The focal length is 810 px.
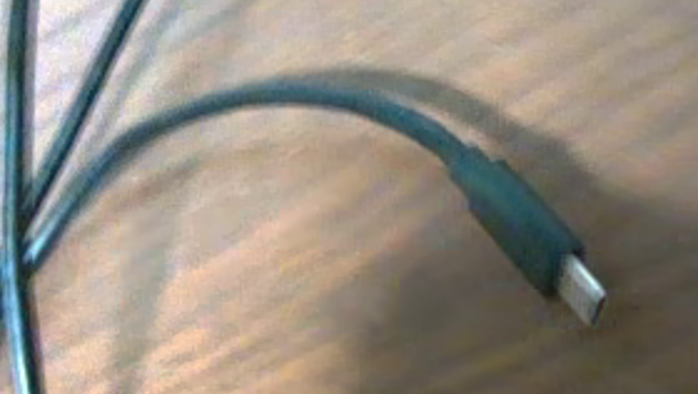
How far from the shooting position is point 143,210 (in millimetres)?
188

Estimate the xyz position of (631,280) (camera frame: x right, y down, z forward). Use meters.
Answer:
(0.042, 0.012, 0.115)

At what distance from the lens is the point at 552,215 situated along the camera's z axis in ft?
0.415

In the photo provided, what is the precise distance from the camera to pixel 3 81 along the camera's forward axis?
243mm

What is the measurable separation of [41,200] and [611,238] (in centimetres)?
14.5

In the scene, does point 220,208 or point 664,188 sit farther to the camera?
point 220,208

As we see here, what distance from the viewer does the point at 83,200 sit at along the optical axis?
202 mm

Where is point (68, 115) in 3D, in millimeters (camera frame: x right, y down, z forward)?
(-67, -20, 218)

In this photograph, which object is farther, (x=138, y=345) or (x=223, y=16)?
(x=223, y=16)

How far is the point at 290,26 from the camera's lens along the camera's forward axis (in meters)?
0.183

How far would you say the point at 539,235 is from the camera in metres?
0.124

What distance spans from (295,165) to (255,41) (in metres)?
0.037

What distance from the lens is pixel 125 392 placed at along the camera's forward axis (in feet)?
0.556

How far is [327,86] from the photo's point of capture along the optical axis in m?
0.167

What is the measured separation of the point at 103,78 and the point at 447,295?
0.395 ft

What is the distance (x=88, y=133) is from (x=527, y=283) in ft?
0.416

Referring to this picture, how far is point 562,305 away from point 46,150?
0.146 metres

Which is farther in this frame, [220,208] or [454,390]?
[220,208]

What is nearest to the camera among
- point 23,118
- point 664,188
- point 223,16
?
point 664,188

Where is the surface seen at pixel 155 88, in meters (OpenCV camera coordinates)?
(-0.044, -0.025, 0.203)

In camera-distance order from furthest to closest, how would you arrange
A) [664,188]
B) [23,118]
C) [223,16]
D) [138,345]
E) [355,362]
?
1. [23,118]
2. [223,16]
3. [138,345]
4. [355,362]
5. [664,188]

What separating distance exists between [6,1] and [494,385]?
0.658 ft

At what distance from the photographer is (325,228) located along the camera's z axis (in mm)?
155
